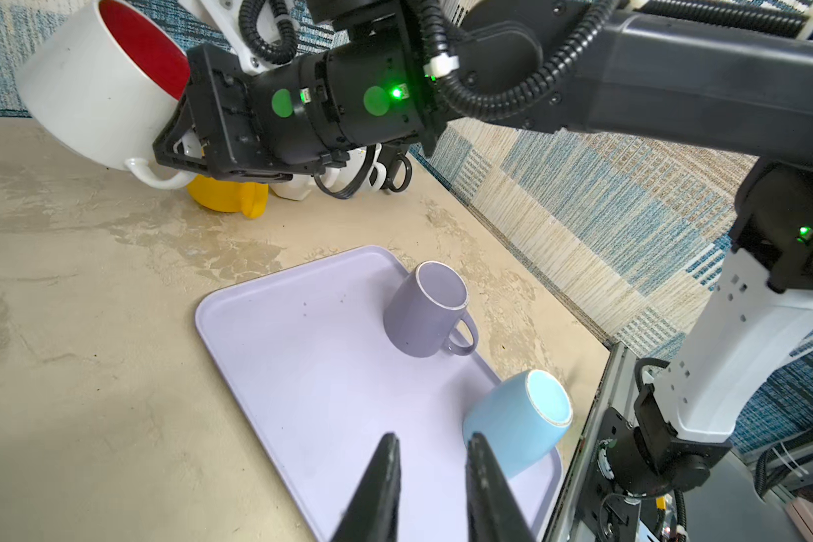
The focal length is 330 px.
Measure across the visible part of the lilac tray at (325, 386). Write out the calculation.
Actual size: about 25.9 cm
Edge pixels: (276, 467), (470, 355)
Size in the image = sqrt((470 - 276)^2 + (467 - 355)^2) = 224 px
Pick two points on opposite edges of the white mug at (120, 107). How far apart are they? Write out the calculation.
Actual size: about 11.1 cm
Edge pixels: (79, 153), (178, 45)
Size in the image = sqrt((178 - 79)^2 + (153 - 45)^2) = 147 px
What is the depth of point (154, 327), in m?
0.309
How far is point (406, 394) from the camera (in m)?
0.384
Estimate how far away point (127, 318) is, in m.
0.302
